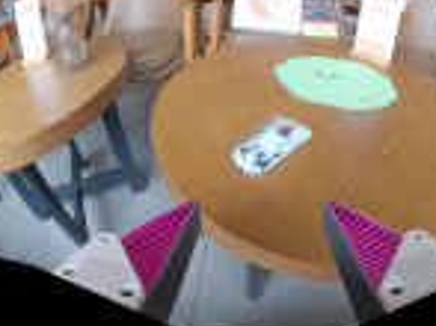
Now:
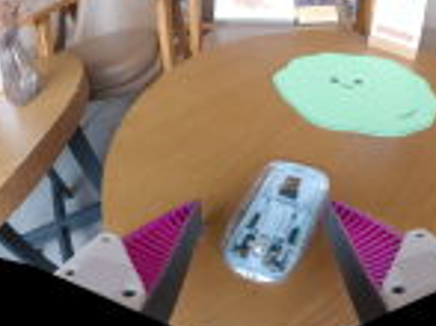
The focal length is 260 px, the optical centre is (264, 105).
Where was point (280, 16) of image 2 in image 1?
[287, 28]
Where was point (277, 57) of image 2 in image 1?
[279, 56]
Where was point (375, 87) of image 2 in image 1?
[347, 79]
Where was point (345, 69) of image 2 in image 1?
[328, 67]
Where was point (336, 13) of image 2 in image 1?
[336, 30]
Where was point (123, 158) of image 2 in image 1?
[167, 105]
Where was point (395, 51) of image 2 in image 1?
[373, 60]
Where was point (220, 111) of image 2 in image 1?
[236, 84]
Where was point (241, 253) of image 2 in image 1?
[242, 150]
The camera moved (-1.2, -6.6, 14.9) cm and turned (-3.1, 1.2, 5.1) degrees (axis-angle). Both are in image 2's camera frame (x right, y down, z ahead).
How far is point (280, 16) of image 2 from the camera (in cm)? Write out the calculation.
Same point in image 1: (287, 28)
Lens distortion: too large to triangulate
Estimated depth ≈ 91.9 cm
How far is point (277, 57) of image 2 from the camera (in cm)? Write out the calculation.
Same point in image 1: (279, 56)
Lens distortion: small
With the camera's turn undone = (279, 56) rotated by (3.1, -1.2, -5.1) degrees = (269, 40)
Shift in y = 40 - 57 = -17 px
Pixels from centre = 40 - 105 = -65 px
Depth = (focal length * move down - pixels from centre * move ahead) / shift = (260 * (-6.6) - (-65) * 14.9) / (-17) = (-1716 - (-968.5)) / (-17) = -747.5 / (-17) = 44.0 cm
